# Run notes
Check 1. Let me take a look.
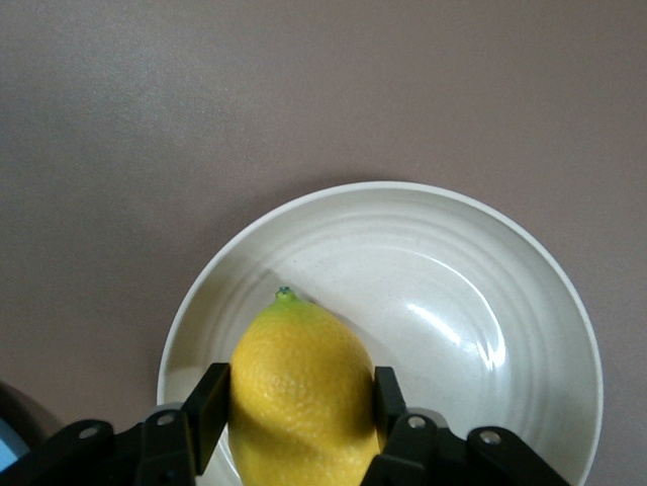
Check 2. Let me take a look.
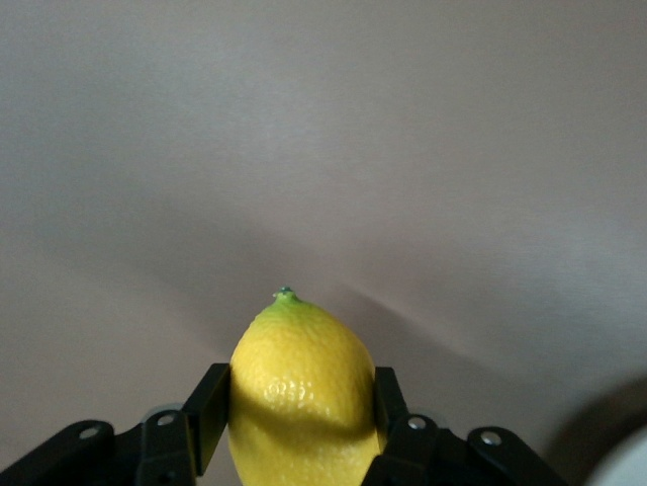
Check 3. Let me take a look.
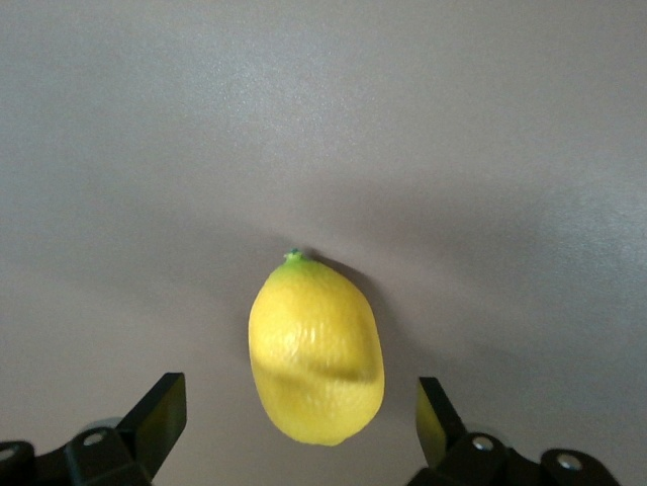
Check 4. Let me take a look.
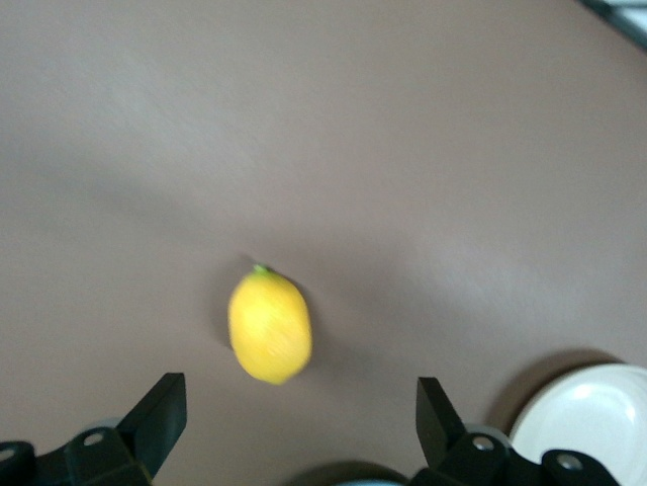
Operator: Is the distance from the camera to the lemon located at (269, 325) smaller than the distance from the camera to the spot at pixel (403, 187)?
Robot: Yes.
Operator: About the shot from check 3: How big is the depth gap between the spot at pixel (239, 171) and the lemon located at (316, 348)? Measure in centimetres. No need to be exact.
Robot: 5 centimetres.
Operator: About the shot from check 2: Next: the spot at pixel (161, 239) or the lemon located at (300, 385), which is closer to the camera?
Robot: The lemon located at (300, 385).
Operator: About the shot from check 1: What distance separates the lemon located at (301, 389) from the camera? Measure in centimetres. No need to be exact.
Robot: 14 centimetres.
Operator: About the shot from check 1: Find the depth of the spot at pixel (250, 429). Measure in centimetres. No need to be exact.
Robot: 14 centimetres.
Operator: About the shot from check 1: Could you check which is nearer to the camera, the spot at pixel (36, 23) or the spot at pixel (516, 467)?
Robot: The spot at pixel (516, 467).
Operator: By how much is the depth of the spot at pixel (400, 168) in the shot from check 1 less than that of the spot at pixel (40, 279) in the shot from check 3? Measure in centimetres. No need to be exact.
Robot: 5 centimetres.
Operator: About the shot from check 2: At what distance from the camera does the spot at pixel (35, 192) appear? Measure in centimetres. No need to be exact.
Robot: 26 centimetres.
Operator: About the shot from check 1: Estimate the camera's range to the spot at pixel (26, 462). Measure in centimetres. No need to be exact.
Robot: 9 centimetres.
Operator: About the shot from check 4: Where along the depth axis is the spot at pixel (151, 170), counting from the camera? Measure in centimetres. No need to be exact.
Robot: 32 centimetres.
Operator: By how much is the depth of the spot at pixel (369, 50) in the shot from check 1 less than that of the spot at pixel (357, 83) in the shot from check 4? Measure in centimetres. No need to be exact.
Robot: 14 centimetres.
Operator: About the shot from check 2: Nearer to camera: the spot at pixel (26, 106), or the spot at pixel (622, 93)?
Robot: The spot at pixel (622, 93).
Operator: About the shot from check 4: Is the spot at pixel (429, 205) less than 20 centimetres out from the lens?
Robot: No.
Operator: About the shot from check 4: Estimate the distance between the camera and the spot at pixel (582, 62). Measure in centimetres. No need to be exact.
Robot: 35 centimetres.
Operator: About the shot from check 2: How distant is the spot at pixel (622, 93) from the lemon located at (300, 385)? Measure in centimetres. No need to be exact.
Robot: 23 centimetres.
